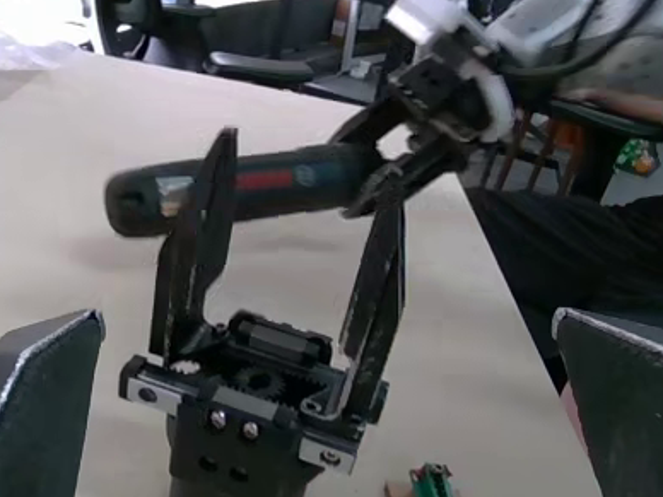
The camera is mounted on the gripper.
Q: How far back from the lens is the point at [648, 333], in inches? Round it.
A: 3 inches
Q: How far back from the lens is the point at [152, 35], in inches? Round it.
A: 58 inches
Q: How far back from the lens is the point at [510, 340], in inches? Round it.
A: 15 inches
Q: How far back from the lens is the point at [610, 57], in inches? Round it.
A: 15 inches
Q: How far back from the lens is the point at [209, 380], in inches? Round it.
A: 8 inches
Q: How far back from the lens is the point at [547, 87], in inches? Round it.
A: 15 inches
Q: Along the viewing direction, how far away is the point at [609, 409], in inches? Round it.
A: 4 inches
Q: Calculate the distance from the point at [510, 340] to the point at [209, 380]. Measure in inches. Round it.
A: 9 inches
